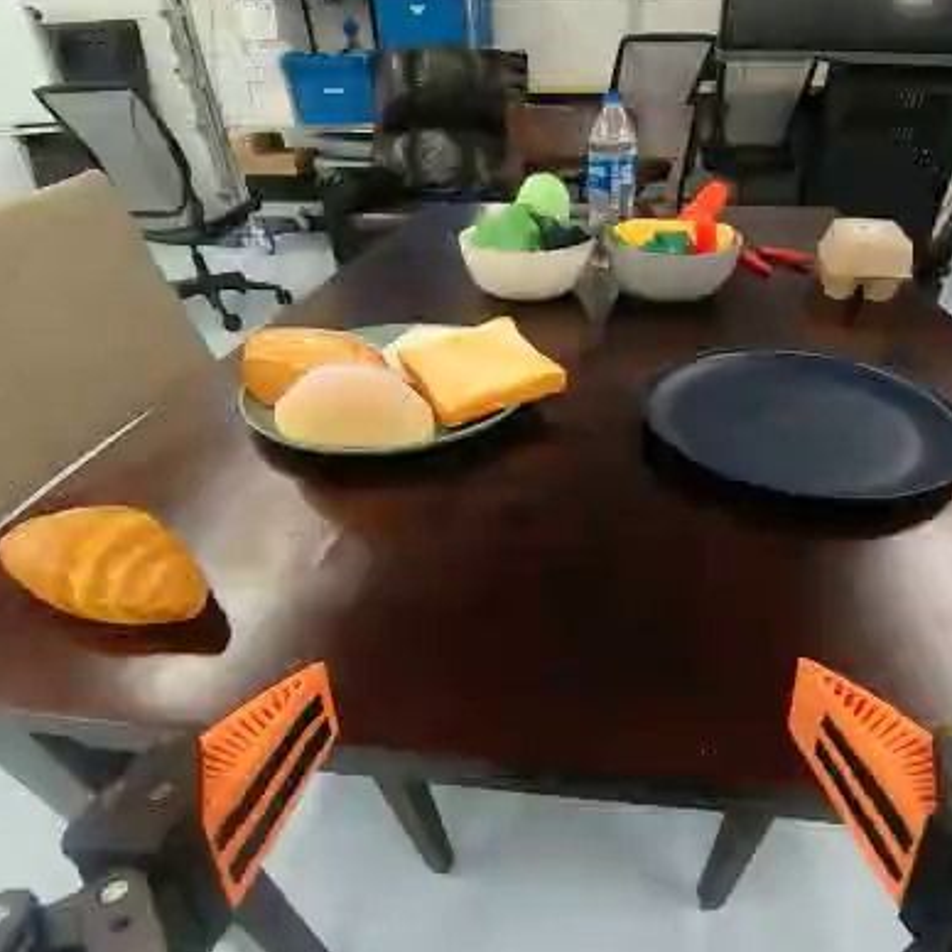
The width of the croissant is 2.7 inches.
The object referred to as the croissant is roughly 4.5 inches long.
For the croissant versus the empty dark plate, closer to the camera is the croissant.
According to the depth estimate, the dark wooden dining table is 13.1 inches from the camera.
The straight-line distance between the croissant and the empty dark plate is 19.6 inches.
